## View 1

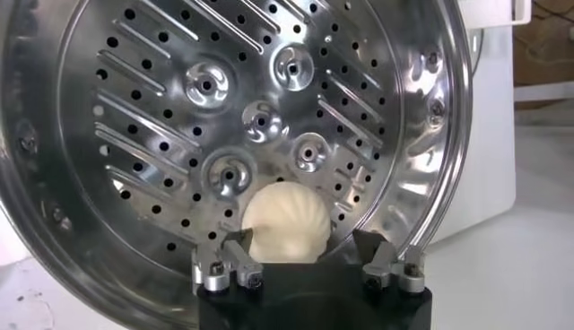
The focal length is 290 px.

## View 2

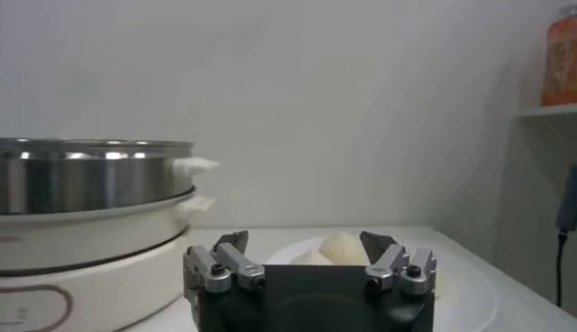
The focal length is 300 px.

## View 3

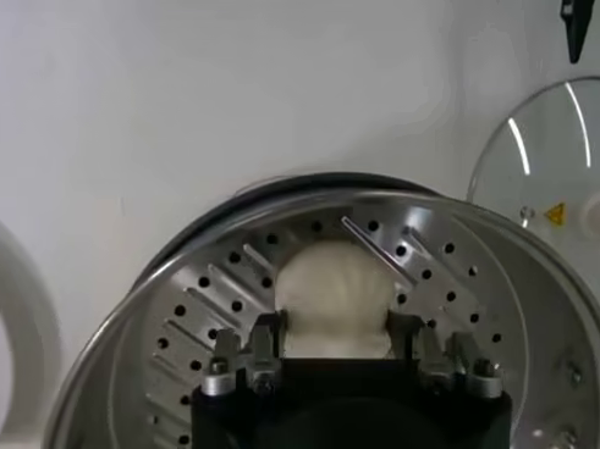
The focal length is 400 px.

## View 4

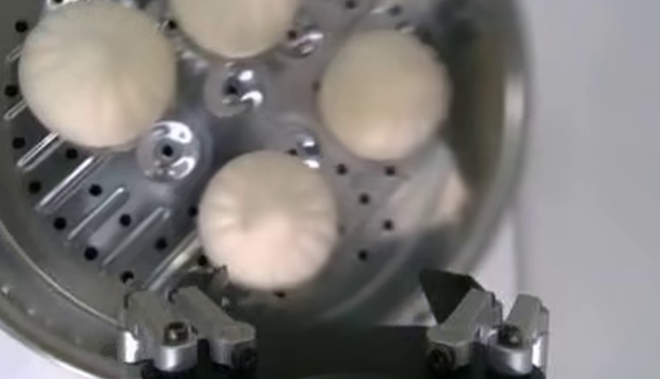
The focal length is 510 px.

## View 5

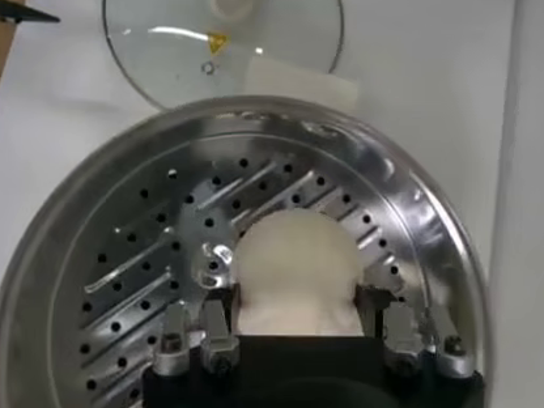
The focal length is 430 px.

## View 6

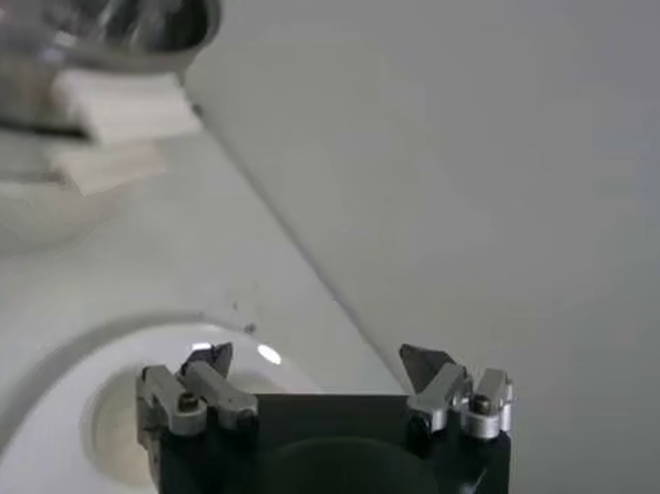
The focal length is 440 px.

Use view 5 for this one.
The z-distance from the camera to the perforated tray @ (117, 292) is 30.8 centimetres.
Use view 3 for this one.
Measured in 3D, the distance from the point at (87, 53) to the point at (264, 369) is 31.8 centimetres.
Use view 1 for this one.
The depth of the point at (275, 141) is 25.2 centimetres.
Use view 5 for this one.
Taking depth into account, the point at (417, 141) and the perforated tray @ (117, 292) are 38.5 centimetres apart.
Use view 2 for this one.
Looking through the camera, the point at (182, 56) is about 66.6 centimetres away.
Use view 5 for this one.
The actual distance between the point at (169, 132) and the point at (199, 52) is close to 25.5 centimetres.
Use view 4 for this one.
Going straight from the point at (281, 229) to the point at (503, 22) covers 16.1 centimetres.
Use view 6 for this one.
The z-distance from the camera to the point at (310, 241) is 58.7 centimetres.
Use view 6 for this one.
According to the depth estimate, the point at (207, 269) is 43.9 centimetres from the camera.
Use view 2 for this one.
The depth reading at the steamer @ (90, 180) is 29.1 centimetres.
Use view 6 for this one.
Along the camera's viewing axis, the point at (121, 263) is 37.7 centimetres out.
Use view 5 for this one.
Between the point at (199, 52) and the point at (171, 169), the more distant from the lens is the point at (199, 52).
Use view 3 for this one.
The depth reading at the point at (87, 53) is 33.9 centimetres.
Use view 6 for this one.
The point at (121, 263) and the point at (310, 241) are 26.4 centimetres apart.
